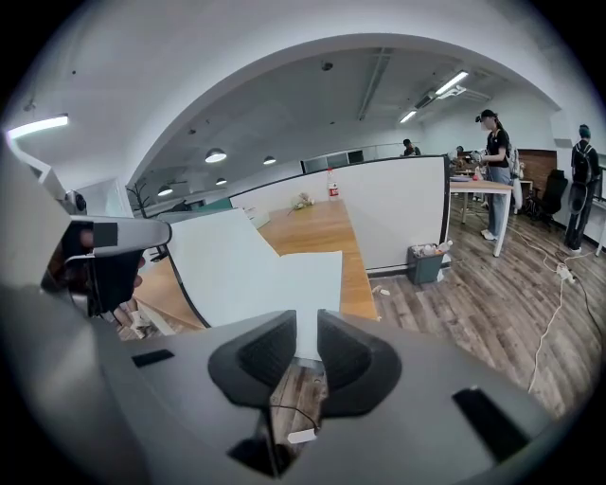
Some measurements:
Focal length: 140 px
<question>For this image, determine the depth of the spot at (400, 278). [metres] Round it. Leave out the unit.</question>
<answer>1.13</answer>
<question>quick q: the spot at (393, 172) farther from cam than the spot at (339, 275)?</question>
<answer>Yes</answer>
<question>What is the depth value of the spot at (294, 210), in metres? Round it. Leave out the unit.</question>
<answer>0.92</answer>
<question>what's the real distance the spot at (365, 306) to the spot at (294, 210)
[metres] Round it. Leave out the unit.</question>
<answer>0.82</answer>
<question>What's the depth of the spot at (426, 255) in this frame, in metres? Round it. Leave out the unit.</question>
<answer>0.87</answer>
<question>distance camera the spot at (279, 355)
[metres] Round it. Leave out the unit.</question>
<answer>0.08</answer>
